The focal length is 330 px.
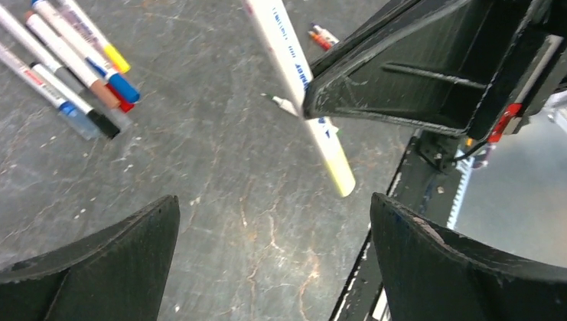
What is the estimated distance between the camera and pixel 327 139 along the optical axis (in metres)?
0.16

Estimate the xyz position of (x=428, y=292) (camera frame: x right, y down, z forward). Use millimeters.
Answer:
(40, 36, 91)

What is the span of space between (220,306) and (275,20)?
311mm

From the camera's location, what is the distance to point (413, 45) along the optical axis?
140 mm

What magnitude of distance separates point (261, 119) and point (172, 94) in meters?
0.11

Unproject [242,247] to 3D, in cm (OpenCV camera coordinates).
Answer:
(-4.6, 9.7, 37.0)

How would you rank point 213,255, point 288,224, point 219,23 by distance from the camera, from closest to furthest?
point 213,255 → point 288,224 → point 219,23

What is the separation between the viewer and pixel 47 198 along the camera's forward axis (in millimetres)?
302

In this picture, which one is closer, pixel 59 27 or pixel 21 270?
pixel 21 270

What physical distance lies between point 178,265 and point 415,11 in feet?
1.01

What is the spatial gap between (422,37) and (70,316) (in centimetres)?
15.1

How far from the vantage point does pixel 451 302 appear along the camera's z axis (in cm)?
7.9

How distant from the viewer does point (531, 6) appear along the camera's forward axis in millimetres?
129

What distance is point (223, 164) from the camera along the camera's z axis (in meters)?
0.39

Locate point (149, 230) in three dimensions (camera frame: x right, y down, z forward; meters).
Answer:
(-0.045, 0.024, 0.111)

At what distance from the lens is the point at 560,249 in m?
0.62

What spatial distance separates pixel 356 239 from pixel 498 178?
1.116ft

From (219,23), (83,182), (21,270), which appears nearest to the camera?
(21,270)

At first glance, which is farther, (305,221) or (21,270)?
(305,221)

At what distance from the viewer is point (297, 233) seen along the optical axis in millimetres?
404

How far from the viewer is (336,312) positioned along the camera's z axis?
0.40m

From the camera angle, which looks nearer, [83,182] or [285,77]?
[285,77]

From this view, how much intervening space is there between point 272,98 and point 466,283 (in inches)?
15.12
